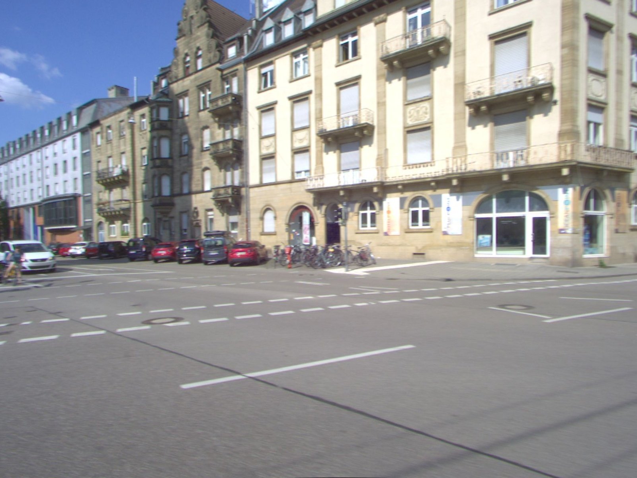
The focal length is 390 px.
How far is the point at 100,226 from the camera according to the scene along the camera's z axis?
5180 centimetres

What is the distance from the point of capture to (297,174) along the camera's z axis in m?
29.5

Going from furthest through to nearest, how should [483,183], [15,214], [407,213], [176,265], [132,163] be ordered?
[15,214] > [132,163] > [176,265] > [407,213] > [483,183]

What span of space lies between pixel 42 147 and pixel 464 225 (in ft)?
226

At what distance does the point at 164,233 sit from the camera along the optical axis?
41.3 metres

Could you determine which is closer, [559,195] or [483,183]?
[559,195]

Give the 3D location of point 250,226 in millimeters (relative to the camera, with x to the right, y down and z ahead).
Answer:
(-5534, -982, 32509)

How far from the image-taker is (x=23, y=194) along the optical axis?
7148 cm

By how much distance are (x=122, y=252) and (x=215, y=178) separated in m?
10.9

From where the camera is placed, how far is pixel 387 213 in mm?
24129

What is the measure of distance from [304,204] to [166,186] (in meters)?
18.2

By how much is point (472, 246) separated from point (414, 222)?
7.42m

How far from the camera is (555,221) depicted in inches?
717

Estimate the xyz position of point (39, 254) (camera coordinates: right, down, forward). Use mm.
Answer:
(-14534, 775, 21167)

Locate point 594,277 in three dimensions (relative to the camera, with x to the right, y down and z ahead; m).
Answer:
(11.31, 1.49, 15.43)

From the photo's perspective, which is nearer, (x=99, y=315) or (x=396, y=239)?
(x=99, y=315)

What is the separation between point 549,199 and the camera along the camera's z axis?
1835 cm

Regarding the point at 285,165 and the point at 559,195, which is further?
the point at 285,165

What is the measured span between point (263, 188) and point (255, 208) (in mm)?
1761

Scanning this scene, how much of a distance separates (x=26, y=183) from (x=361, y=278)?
75299mm

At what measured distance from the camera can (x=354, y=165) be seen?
26.1 meters

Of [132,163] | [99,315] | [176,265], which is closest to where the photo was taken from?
[99,315]

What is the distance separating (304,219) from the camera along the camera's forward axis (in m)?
29.1
